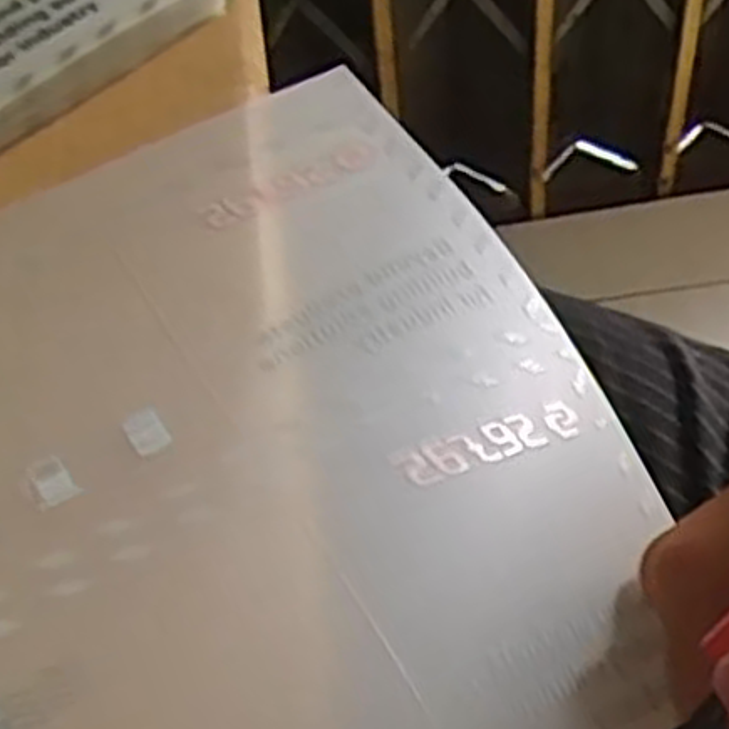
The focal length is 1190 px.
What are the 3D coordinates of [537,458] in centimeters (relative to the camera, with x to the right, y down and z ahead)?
(4.3, 2.3, 29.7)

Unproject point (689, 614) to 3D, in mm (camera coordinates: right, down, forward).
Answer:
(67, 51, 245)

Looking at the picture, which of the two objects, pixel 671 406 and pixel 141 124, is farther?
pixel 671 406

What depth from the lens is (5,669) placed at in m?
0.258

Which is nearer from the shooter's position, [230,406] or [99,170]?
[230,406]

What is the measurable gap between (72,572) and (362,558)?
66mm

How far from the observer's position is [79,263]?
33.7 cm

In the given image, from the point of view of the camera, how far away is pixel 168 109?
0.378 m

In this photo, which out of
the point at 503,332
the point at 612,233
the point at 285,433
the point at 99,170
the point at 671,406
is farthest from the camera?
the point at 612,233

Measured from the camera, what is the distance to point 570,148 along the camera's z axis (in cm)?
141.2

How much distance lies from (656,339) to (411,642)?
0.308 m

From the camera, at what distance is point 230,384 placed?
0.305 m

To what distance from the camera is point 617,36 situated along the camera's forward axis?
1219mm

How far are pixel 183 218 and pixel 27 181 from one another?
0.173 ft

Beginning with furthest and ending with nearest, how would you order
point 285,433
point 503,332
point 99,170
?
point 99,170, point 503,332, point 285,433

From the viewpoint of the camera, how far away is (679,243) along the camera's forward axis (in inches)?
52.53

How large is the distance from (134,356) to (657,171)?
1151mm

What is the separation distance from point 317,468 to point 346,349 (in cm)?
4.0

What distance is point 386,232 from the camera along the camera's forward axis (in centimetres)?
33.6

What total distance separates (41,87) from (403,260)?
0.127 m

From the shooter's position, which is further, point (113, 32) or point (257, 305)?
point (113, 32)

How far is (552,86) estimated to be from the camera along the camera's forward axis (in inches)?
49.10

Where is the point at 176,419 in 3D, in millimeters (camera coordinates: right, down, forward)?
(-47, 14, 299)
